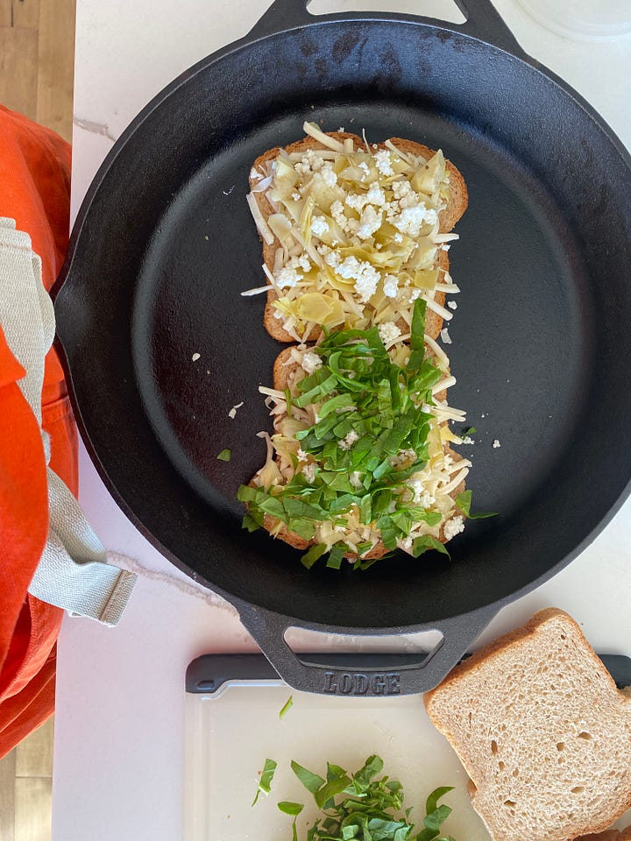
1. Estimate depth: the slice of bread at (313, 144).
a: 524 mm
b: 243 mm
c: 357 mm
a
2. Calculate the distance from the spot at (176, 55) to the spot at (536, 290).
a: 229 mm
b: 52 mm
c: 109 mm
a
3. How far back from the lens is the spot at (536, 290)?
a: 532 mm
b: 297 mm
a
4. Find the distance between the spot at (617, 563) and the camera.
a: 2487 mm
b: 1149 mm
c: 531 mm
c
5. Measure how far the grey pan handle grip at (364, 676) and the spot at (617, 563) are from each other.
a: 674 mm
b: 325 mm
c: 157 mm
c
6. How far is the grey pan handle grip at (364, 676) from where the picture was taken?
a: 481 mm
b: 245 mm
a
